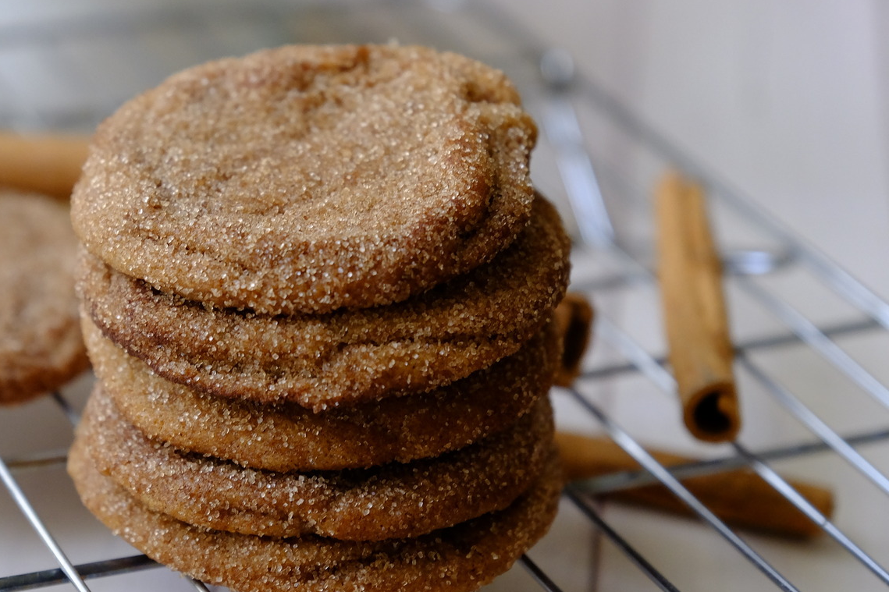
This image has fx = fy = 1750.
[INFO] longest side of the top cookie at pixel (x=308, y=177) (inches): 3
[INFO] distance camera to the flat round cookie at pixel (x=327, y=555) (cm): 27
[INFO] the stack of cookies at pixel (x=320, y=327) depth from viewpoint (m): 0.26
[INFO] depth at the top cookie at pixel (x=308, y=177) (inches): 11
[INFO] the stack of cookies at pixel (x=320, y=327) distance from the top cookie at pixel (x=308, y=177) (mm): 29
